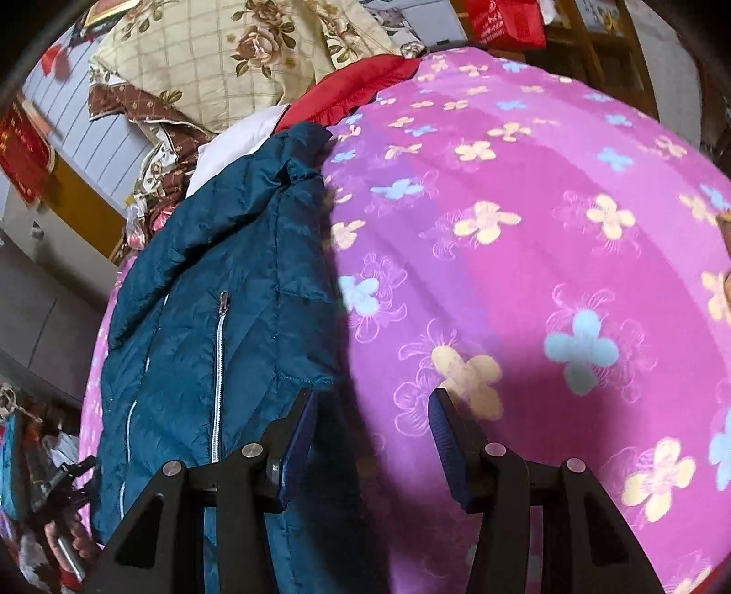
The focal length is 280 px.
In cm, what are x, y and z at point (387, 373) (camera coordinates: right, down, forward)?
(1.0, 2.7, 15.0)

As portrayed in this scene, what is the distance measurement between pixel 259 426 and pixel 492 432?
0.118 metres

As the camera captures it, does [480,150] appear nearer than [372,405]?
No

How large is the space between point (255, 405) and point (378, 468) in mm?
78

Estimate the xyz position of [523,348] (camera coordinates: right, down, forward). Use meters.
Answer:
(0.075, 0.012, 0.122)

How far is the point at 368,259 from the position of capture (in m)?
0.202

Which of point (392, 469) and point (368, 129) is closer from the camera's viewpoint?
point (392, 469)

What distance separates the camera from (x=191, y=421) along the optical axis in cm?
17.6

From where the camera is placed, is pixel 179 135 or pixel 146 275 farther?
pixel 179 135

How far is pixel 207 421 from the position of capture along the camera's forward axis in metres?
0.170

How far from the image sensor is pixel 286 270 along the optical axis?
0.612 feet

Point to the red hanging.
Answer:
[20,151]

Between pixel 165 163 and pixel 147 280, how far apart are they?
2.542ft

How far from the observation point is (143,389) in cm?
23.5

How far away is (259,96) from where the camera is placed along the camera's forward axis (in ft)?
2.219

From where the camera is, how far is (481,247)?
16.1 centimetres

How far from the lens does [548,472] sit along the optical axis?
0.064 metres

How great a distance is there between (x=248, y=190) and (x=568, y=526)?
0.363 m

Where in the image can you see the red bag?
(502, 20)
